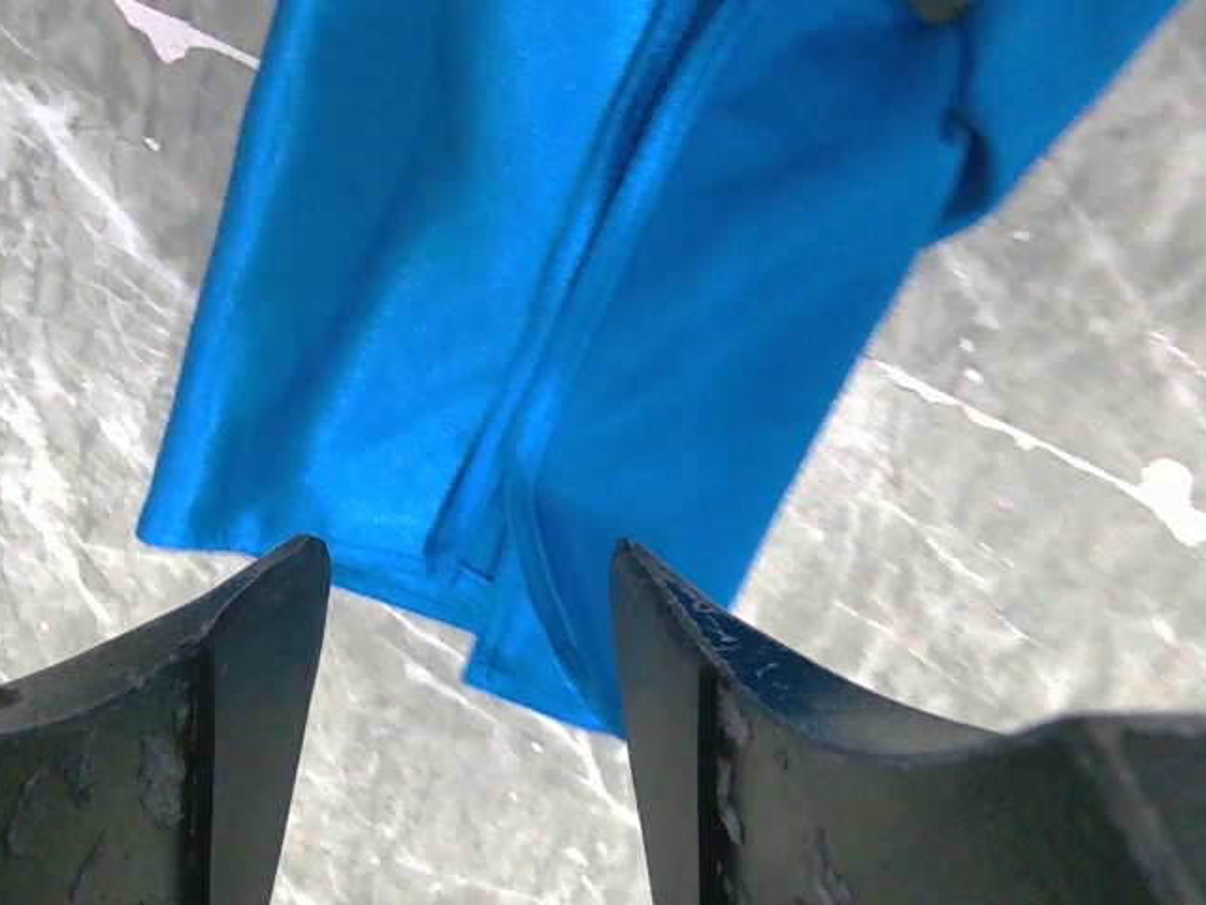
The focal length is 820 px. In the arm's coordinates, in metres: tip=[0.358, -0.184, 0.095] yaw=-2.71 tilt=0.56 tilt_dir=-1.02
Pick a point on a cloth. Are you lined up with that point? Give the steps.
Cloth: pixel (586, 208)
Going straight down, the gripper lands at: (499, 433)
Gap right in the image ≈ 0.021 m
Gap up in the image ≈ 0.058 m
Image right, in the arm's axes = (cos(yaw), sin(yaw)) = (cos(-2.71), sin(-2.71)) = (-0.908, -0.418)
Image up, in the arm's axes = (-sin(yaw), cos(yaw)) = (0.418, -0.908)
Move = gap right × image right + gap up × image up = 0.021 × (-0.908, -0.418) + 0.058 × (0.418, -0.908) = (0.005, -0.061) m
Goal = tip + move = (0.358, -0.184) + (0.005, -0.061) = (0.363, -0.245) m
Length of the move = √(0.005² + (-0.061)²) = 0.061 m
Lined up (within 0.02 m)? 0.061 ≥ 0.02, so no
